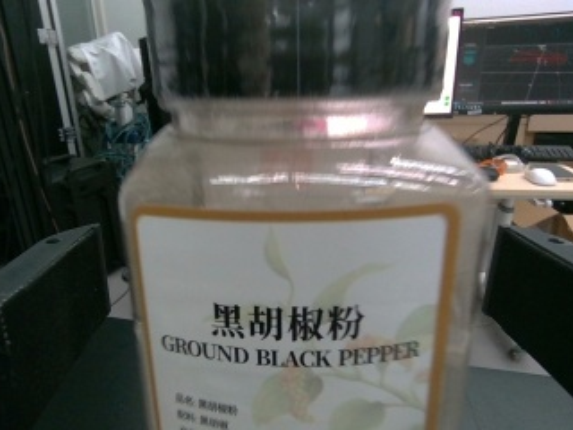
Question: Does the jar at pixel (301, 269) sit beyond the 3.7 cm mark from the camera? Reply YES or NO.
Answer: YES

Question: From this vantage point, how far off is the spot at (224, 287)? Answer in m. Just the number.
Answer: 0.067

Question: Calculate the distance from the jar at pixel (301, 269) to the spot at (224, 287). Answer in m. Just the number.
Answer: 0.014

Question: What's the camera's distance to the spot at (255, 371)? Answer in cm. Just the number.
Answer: 7.1

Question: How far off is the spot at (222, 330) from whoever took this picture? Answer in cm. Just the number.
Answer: 6.9

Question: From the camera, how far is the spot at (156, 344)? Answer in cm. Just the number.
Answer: 7.0

